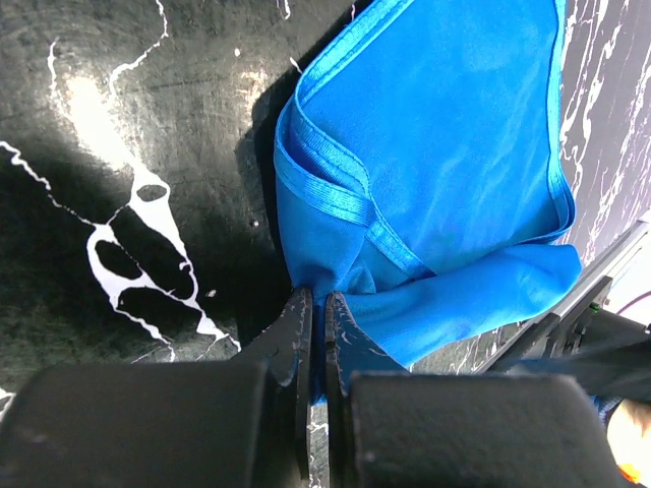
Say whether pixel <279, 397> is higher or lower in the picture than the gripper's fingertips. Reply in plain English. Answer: In the picture, pixel <279, 397> appears lower than the gripper's fingertips.
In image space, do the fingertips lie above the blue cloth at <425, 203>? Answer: Nope.
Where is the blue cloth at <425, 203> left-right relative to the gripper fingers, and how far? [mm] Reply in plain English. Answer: Laterally, the blue cloth at <425, 203> lies away from the gripper tips by 47 millimeters right.
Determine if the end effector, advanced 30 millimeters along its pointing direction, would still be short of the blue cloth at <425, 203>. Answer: Yep.
